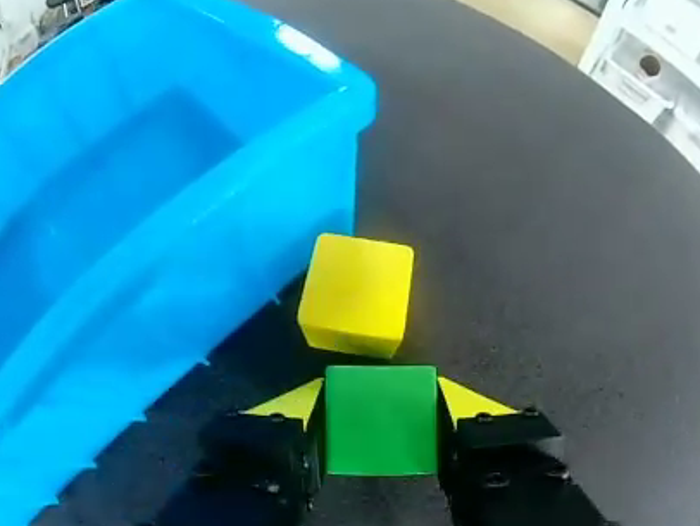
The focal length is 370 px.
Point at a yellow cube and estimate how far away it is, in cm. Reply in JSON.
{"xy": [357, 295], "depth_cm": 10.0}
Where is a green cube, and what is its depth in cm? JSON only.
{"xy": [378, 433], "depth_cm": 9.0}
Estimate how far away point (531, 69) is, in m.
0.202
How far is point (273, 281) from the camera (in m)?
0.115
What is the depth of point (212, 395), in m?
0.106
